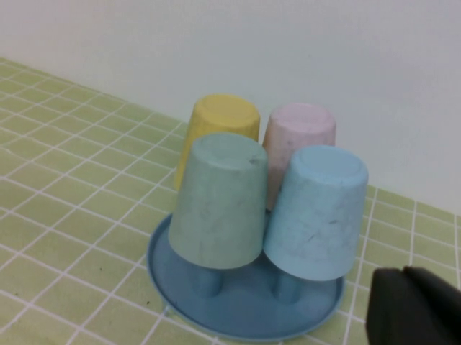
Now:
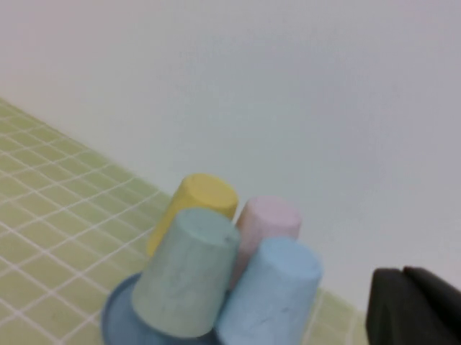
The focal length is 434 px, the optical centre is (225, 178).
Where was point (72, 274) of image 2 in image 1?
[109, 224]
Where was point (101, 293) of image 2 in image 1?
[144, 237]
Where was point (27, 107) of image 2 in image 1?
[26, 62]
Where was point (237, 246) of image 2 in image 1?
[266, 166]
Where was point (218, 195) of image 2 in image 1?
[236, 114]
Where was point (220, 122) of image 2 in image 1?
[226, 30]
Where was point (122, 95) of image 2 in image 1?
[116, 26]
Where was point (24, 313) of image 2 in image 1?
[70, 272]
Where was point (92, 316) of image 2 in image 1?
[138, 262]
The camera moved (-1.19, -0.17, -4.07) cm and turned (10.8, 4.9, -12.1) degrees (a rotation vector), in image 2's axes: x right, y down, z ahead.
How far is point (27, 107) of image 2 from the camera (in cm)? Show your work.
In image 1: (26, 62)
Lens distortion: small
With the camera's turn undone = (26, 62) rotated by (-10.8, -4.9, 12.1) degrees = (9, 100)
Disparity in x = 9 - 27 = -18 px
Pixels from centre = 9 - 225 = -216 px
Depth = (focal length * move right - pixels from centre * move ahead) / disparity = (434 * (-1.19) - (-216) * (-4.07)) / (-18) = (-516.46 - 879.12) / (-18) = -1395.58 / (-18) = 77.5 cm
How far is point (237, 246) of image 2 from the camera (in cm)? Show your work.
In image 1: (266, 166)
Lens distortion: small
With the camera's turn undone = (266, 166) rotated by (-10.8, -4.9, 12.1) degrees = (222, 253)
Disparity in x = 222 - 237 = -15 px
Pixels from centre = 222 - 225 = -3 px
Depth = (focal length * move right - pixels from centre * move ahead) / disparity = (434 * (-1.19) - (-3) * (-4.07)) / (-15) = (-516.46 - 12.21) / (-15) = -528.67 / (-15) = 35.2 cm
